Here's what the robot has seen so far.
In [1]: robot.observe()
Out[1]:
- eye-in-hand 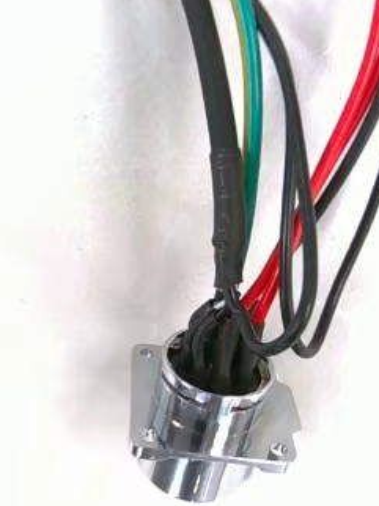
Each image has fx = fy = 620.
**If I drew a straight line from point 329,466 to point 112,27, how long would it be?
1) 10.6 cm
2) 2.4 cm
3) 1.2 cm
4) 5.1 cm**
1

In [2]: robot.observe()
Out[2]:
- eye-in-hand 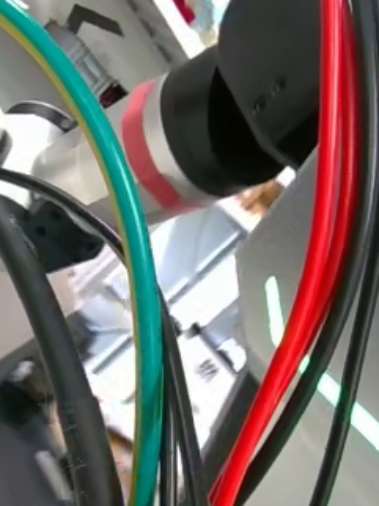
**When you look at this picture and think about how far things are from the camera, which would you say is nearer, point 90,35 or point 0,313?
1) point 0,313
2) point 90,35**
1

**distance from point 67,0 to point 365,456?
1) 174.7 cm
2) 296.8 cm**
2

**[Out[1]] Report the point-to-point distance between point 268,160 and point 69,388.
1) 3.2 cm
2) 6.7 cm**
2

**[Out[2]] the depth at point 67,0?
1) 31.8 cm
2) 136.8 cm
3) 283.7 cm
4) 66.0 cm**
3

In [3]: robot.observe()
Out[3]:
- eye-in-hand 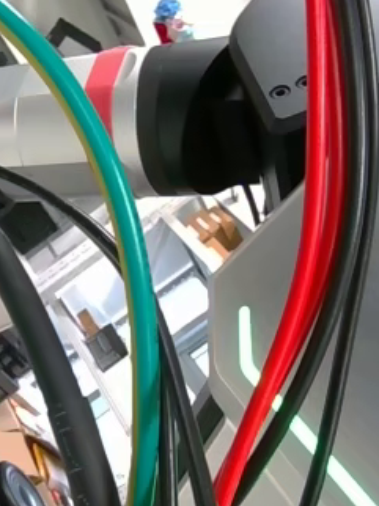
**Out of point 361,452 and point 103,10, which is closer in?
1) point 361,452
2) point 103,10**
1

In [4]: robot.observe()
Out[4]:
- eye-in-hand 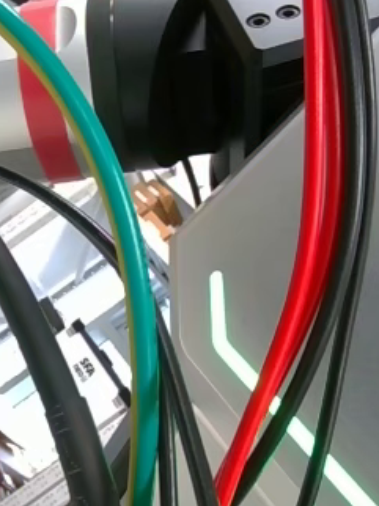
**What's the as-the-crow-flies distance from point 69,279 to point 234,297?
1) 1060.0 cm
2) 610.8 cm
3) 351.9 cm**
3

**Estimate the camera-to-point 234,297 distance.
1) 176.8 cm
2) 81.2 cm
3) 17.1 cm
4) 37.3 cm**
3

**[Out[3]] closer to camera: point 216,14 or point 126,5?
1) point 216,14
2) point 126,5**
2

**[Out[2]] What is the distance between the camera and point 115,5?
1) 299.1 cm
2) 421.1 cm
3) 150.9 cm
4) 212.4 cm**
1

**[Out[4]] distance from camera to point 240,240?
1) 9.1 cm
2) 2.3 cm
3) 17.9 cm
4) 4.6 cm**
3

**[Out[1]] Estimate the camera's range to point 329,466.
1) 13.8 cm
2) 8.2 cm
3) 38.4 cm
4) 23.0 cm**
1

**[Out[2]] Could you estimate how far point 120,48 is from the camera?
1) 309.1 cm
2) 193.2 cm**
1

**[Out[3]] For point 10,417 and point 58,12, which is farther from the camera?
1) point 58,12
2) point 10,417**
2

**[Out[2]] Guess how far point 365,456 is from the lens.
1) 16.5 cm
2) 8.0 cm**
1

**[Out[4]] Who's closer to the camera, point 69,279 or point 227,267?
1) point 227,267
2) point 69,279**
1

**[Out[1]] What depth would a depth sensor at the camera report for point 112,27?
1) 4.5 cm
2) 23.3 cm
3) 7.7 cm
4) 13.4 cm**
4

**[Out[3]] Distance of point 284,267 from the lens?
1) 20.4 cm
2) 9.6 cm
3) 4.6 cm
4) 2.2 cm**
1

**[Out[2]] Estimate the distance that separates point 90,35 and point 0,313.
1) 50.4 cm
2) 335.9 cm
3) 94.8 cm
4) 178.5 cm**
4

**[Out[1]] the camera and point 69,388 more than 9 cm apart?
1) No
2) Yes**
2

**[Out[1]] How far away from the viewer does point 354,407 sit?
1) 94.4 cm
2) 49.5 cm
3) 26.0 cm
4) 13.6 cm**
4

